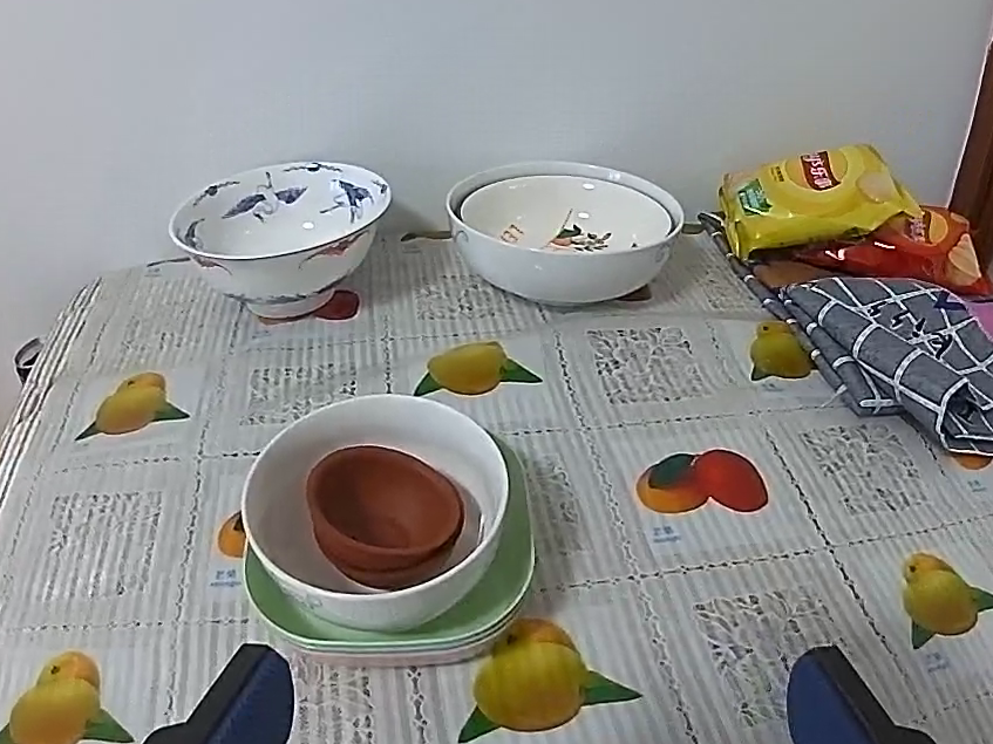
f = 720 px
Input: If the camera pans left, does the yellow crisp packet seen at column 829, row 195 leave the frame earlier or later than whatever is at the centre right now?
a) earlier
b) later
Output: a
Input: If you swept your gaze across the photo from one side edge to the other, which edge, right or left, should you start from to reach the white bowl seen at column 274, row 517 as late as possible?
a) right
b) left
Output: a
Input: Assuming x increases rightward, does the yellow crisp packet seen at column 829, row 195 have a larger x-coordinate than the image's centre pixel?
a) no
b) yes
Output: b
